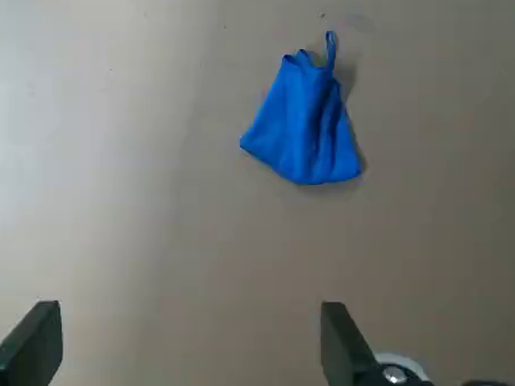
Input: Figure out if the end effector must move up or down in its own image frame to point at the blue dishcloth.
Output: Up, in its own frame.
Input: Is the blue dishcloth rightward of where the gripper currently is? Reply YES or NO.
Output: YES
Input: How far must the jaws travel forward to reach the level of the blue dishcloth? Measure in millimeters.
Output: The blue dishcloth is 406 mm ahead.
